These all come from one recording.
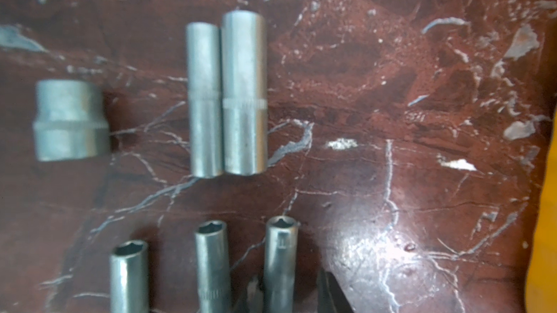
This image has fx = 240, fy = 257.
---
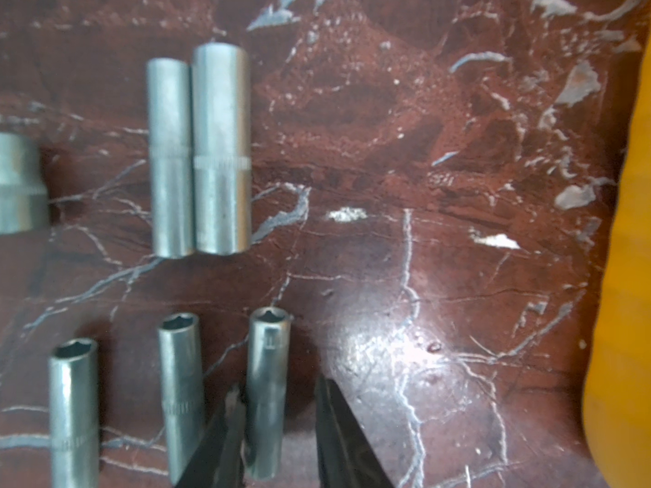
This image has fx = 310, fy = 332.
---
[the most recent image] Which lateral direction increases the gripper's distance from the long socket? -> Right.
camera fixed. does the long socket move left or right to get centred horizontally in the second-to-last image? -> Right.
